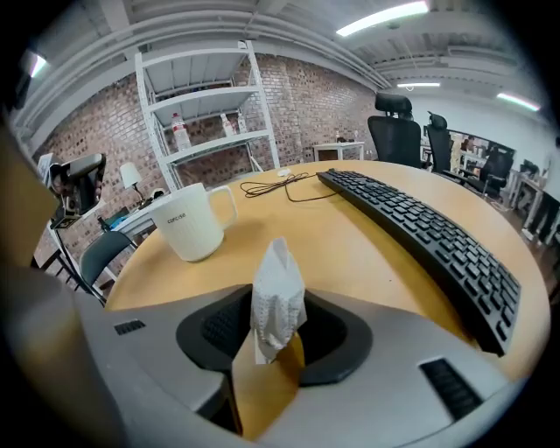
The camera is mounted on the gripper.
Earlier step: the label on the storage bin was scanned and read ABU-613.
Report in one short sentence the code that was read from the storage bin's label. The storage bin's label read ABU-613.
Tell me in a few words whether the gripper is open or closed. closed on a white tissue
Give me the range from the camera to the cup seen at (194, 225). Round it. 16 cm
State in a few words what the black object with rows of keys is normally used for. typing on a computer
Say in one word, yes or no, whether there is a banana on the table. No
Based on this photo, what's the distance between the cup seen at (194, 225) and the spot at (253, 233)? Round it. 9 cm
